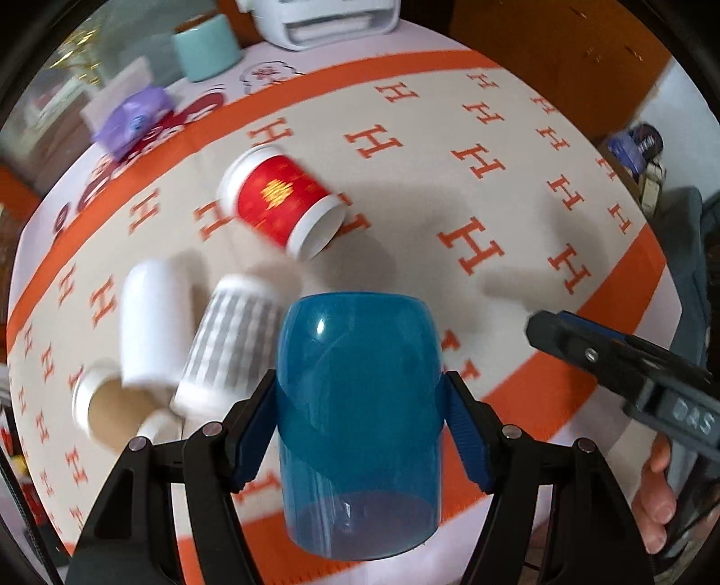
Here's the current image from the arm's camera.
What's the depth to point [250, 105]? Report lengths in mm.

Its depth is about 277 mm.

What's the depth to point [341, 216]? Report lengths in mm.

Its depth is about 198 mm.

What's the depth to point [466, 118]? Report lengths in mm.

Its depth is about 267 mm.

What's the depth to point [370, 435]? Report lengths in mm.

Its depth is about 82 mm.

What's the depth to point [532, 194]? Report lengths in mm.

Its depth is about 237 mm.

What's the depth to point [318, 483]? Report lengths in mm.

Its depth is about 79 mm.

